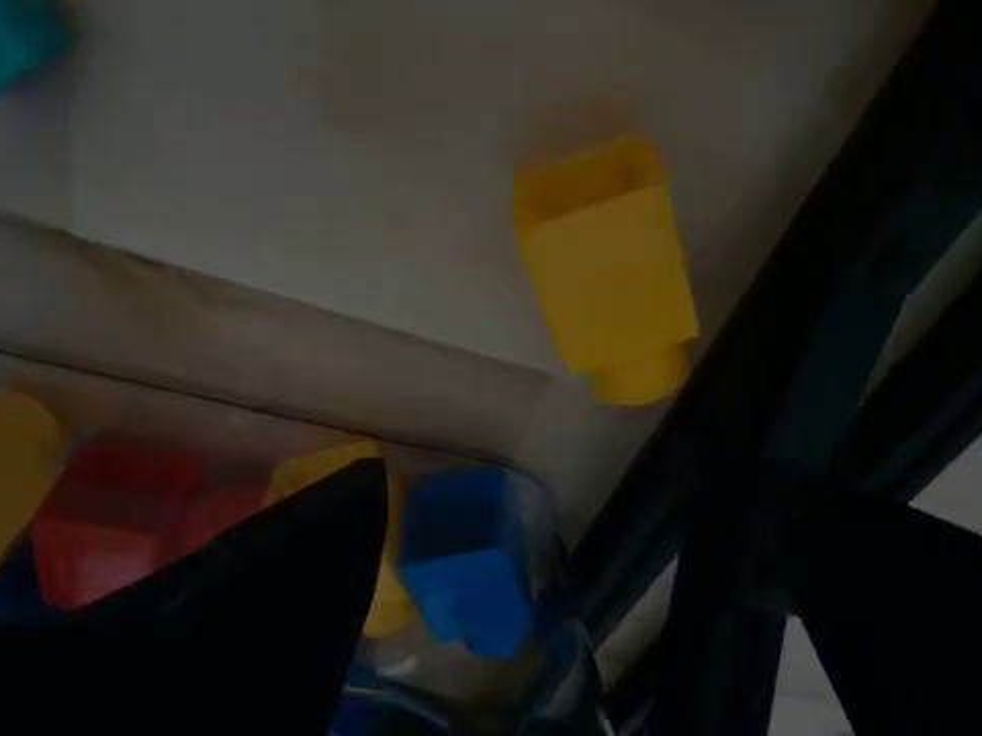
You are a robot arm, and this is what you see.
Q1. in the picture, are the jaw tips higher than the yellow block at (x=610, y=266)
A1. No.

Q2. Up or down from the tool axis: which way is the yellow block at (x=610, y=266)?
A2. The gripper should go up.

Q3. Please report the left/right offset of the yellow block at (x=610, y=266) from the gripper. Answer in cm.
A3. 0.8 centimeters right, approximately.

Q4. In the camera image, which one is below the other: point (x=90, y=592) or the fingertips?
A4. In the camera image, point (x=90, y=592) is below the fingertips.

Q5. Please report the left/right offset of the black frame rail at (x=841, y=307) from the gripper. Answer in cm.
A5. 6.0 centimeters right, approximately.

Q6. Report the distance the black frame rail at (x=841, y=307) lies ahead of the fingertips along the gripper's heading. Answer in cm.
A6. 4.6 centimeters in the pointing direction.

